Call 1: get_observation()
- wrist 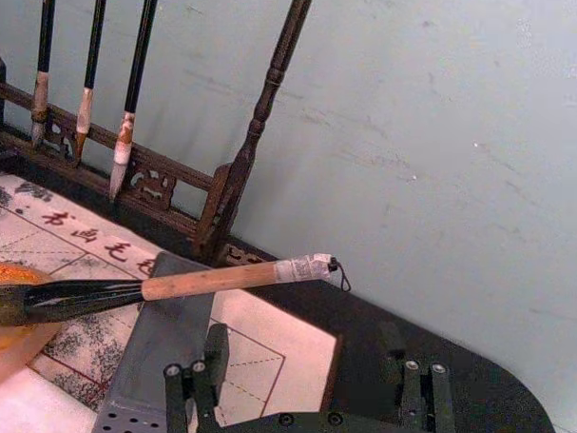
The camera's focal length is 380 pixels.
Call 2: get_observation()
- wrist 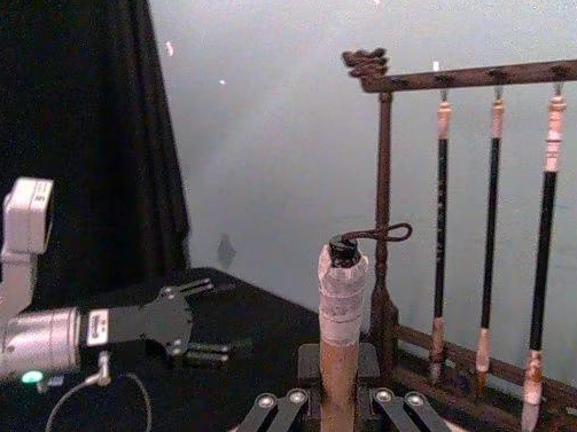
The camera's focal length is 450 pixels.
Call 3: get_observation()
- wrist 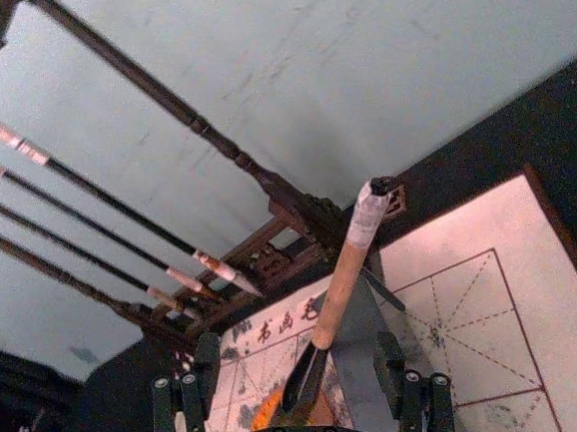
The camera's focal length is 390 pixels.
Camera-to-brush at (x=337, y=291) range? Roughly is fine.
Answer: About 22 centimeters
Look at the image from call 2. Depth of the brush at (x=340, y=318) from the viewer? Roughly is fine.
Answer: About 13 centimeters
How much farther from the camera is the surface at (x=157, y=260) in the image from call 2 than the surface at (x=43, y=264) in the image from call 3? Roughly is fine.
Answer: 62 centimeters
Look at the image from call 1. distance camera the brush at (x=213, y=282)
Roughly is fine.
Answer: About 22 centimeters
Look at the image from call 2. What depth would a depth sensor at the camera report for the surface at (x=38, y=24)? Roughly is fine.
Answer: About 89 centimeters
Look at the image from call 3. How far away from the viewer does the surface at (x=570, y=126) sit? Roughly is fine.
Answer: About 29 centimeters
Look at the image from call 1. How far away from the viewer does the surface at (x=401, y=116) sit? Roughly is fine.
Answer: About 37 centimeters
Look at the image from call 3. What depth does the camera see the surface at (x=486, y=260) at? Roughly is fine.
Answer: About 28 centimeters
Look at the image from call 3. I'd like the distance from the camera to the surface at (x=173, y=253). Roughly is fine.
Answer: About 56 centimeters
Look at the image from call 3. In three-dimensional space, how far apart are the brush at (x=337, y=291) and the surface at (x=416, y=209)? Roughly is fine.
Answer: About 18 centimeters
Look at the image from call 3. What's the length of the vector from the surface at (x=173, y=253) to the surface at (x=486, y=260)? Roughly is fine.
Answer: About 42 centimeters
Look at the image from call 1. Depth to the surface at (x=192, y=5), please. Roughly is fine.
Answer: About 38 centimeters
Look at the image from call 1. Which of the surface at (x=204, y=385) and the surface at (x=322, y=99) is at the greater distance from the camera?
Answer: The surface at (x=322, y=99)
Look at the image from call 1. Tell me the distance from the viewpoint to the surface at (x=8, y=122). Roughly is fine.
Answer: About 48 centimeters
